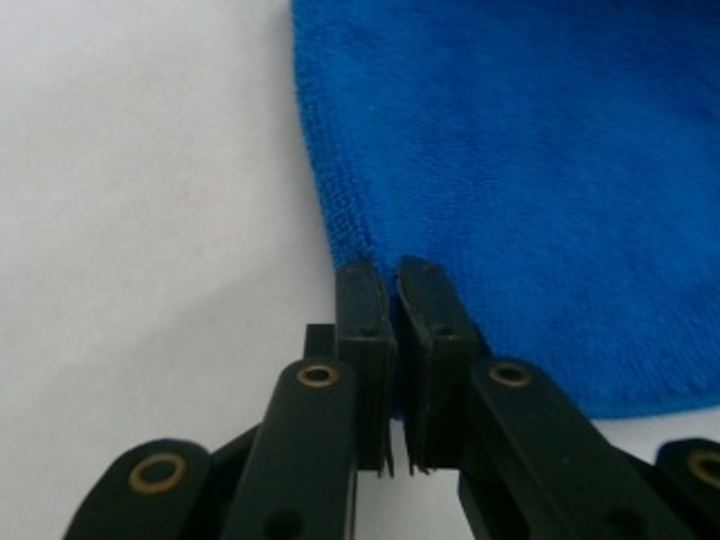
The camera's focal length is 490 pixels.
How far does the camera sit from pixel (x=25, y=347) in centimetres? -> 10.1 cm
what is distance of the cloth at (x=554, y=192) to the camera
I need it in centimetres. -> 13.7 cm
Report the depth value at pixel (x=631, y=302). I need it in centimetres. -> 12.5 cm
